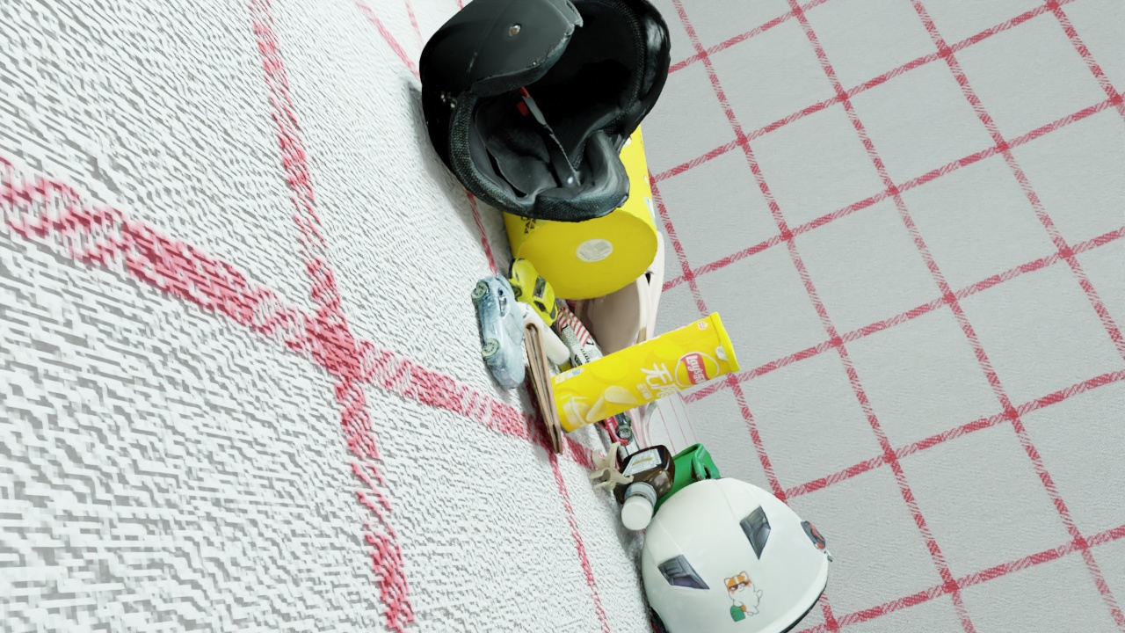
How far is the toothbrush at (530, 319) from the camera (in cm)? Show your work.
Edges: (489, 282), (560, 365)
Physical size across the view ≈ 12.4 cm
Size in the image = √((560 − 489)² + (365 − 282)²) = 109 px
Focal length ≈ 810 px
Distance from the camera = focal length × physical size ÷ size in the image = 810 × 12.4 ÷ 109 = 92.1 cm
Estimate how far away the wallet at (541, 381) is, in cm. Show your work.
Edges: (530, 323), (555, 453)
Physical size across the view ≈ 13.6 cm
Size in the image = √((555 − 530)² + (453 − 323)²) = 132 px
Distance from the camera = focal length × physical size ÷ size in the image = 810 × 13.6 ÷ 132 = 83.5 cm
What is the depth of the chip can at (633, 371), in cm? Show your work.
Edges: (555, 403), (730, 339)
Physical size across the view ≈ 21.3 cm
Size in the image = √((730 − 555)² + (403 − 339)²) = 186 px
Distance from the camera = focal length × physical size ÷ size in the image = 810 × 21.3 ÷ 186 = 92.8 cm
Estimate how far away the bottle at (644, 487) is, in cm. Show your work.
Edges: (667, 448), (622, 522)
Physical size across the view ≈ 11.3 cm
Size in the image = √((667 − 622)² + (522 − 448)²) = 87 px
Distance from the camera = focal length × physical size ÷ size in the image = 810 × 11.3 ÷ 87 = 105.2 cm
